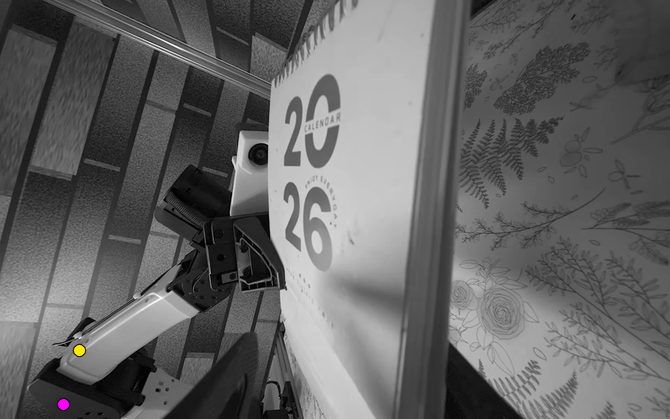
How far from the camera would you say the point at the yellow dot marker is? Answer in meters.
0.293 meters
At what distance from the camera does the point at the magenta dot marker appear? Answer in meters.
0.296 meters
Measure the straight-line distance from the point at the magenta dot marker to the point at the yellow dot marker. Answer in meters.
0.070 meters
